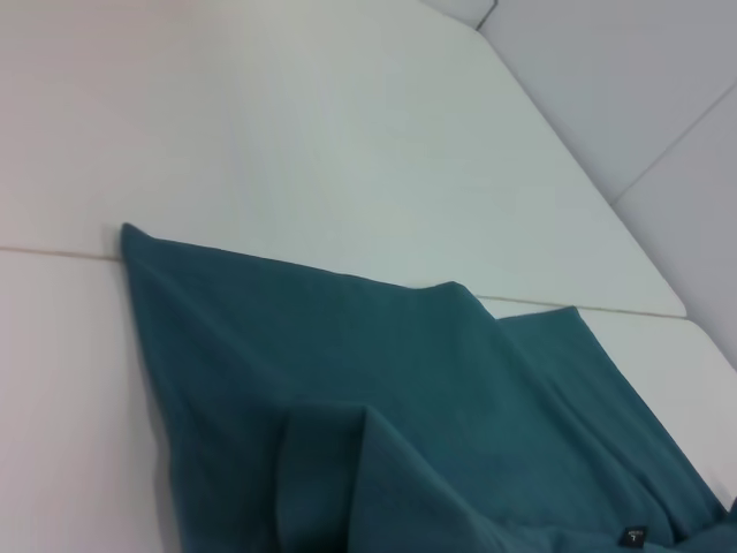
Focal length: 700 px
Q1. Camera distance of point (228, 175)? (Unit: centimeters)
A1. 50.2 centimeters.

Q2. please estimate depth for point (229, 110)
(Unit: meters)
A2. 0.559 meters.

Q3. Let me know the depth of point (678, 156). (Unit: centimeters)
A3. 89.9 centimeters.

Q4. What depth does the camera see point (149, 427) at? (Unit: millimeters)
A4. 334 millimeters.

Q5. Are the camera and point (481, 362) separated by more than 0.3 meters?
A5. Yes.

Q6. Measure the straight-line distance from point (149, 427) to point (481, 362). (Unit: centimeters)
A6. 26.5 centimeters.

